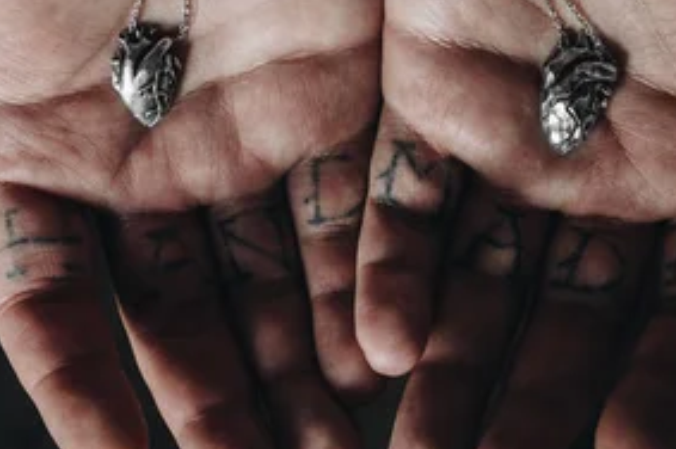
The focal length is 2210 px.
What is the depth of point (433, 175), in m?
0.473
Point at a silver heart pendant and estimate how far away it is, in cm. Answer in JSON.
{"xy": [576, 89], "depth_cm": 47.2}
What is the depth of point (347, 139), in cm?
48.7
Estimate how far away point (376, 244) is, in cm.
46.2
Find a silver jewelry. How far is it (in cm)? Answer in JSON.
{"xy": [137, 44], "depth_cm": 48.3}
